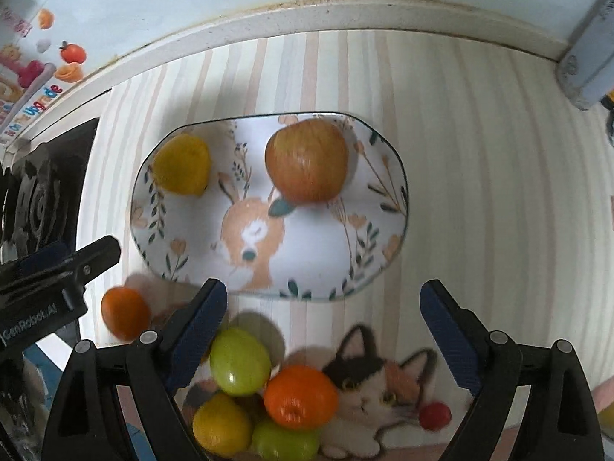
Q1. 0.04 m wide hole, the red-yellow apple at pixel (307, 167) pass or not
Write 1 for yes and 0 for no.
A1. 0

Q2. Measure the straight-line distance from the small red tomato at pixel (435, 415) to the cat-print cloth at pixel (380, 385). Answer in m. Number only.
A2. 0.065

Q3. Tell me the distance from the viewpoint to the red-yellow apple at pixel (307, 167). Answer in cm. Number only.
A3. 17.8

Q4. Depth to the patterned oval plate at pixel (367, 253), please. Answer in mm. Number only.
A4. 208

